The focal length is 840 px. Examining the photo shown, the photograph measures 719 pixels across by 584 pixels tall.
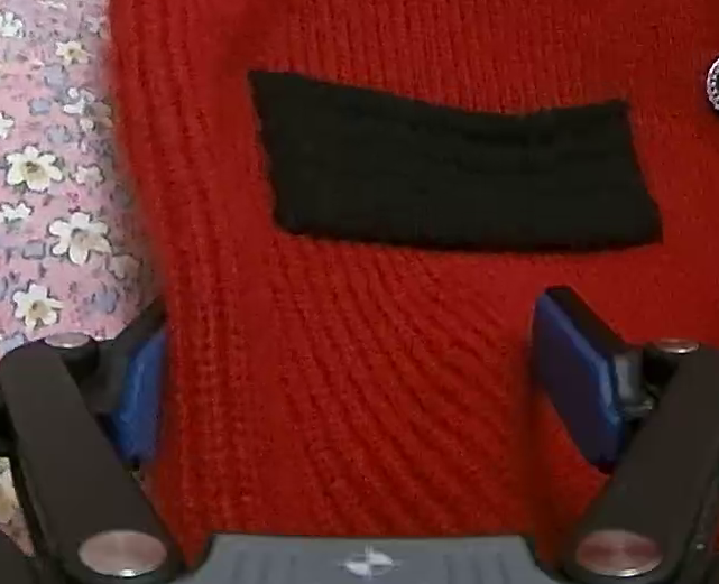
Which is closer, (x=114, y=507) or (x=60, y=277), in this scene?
(x=114, y=507)

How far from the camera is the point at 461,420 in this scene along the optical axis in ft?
0.547

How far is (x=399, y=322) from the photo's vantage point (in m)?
0.175

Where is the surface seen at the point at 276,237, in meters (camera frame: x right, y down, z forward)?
(-0.017, -0.011, 0.176)

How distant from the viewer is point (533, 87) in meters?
0.230

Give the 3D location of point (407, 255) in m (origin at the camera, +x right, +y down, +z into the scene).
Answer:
(0.011, -0.008, 0.188)

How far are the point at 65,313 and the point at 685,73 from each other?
7.77 inches

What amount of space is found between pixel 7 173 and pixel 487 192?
0.379 ft

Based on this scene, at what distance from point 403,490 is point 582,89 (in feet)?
0.448

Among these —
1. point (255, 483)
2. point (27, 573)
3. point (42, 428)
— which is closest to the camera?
point (27, 573)

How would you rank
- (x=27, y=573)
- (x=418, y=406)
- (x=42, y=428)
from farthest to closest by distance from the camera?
(x=418, y=406) > (x=42, y=428) > (x=27, y=573)

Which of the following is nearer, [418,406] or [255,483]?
[255,483]

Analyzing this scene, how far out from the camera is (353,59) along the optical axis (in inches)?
8.36

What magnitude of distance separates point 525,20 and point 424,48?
3.6 centimetres

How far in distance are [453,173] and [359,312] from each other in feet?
0.170

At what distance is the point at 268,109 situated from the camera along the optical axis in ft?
0.627

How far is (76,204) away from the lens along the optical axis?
0.557 ft

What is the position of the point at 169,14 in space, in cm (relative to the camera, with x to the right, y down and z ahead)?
(-4.2, -5.9, 17.1)

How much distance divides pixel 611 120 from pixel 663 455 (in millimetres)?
176

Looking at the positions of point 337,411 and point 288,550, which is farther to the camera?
point 337,411

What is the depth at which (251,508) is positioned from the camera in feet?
0.470

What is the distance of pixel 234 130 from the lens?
180mm

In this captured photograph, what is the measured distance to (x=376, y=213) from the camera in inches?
7.44
